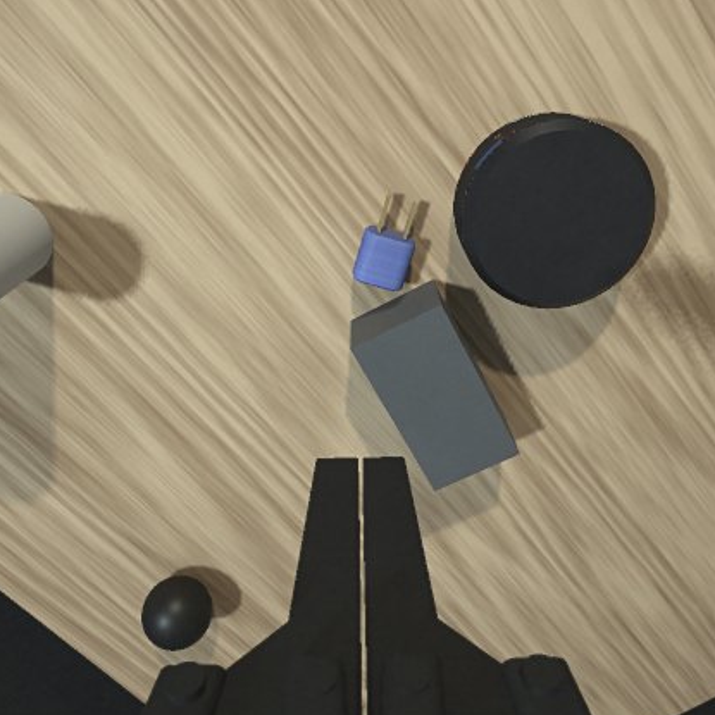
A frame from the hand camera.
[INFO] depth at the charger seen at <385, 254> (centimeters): 31.4
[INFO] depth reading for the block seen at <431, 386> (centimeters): 32.6
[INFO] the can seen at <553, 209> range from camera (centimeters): 28.9
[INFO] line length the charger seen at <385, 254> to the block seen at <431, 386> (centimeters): 6.7
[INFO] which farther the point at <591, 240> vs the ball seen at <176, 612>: ball seen at <176, 612>
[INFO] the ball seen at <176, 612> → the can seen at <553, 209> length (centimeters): 29.1
